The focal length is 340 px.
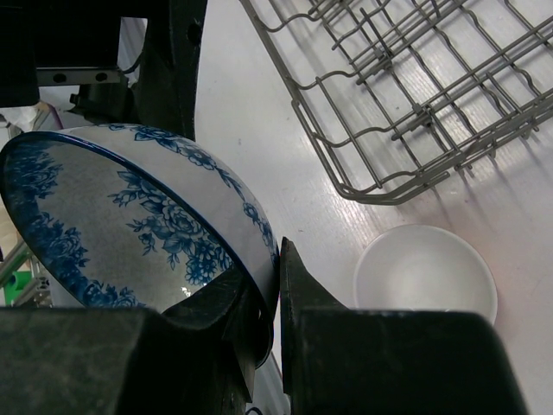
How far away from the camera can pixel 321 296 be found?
0.09 meters

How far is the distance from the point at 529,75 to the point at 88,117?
1.736 ft

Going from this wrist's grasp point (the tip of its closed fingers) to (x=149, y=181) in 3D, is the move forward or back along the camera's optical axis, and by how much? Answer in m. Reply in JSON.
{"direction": "back", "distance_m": 0.055}

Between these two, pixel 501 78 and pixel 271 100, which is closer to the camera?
pixel 501 78

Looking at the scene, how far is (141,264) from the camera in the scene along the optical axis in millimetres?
168

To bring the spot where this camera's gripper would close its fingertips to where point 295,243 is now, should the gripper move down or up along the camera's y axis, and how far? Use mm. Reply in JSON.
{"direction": "down", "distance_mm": 28}

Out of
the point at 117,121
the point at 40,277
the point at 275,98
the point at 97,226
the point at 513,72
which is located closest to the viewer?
the point at 97,226

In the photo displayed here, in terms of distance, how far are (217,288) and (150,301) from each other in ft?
0.31

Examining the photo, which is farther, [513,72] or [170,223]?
[513,72]

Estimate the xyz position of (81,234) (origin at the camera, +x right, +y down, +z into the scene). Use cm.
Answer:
(-9.4, 1.4, 15.7)

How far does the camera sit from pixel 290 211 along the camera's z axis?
434 millimetres

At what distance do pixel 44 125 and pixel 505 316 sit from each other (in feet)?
3.35

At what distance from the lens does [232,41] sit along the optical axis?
1.712 feet

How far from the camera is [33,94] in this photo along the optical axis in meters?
0.17

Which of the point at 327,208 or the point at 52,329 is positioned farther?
the point at 327,208

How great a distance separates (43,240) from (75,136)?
7.8 cm

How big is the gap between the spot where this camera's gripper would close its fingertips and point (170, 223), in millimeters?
52

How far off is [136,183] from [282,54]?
37.6 cm

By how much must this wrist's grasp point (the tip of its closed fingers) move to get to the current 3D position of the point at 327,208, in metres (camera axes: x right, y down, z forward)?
(0.058, -0.015, 0.258)

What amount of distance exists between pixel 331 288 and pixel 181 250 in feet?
0.86

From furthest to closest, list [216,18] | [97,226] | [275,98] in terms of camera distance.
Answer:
[216,18]
[275,98]
[97,226]

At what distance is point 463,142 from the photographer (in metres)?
0.33

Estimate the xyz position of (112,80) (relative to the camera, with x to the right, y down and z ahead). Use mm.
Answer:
(-97, -71, 191)

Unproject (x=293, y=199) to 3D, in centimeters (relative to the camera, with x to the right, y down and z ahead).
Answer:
(1.3, -0.8, 43.5)

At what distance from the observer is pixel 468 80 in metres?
0.34

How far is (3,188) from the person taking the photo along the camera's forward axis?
131 mm

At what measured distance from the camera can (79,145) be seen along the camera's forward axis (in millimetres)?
97
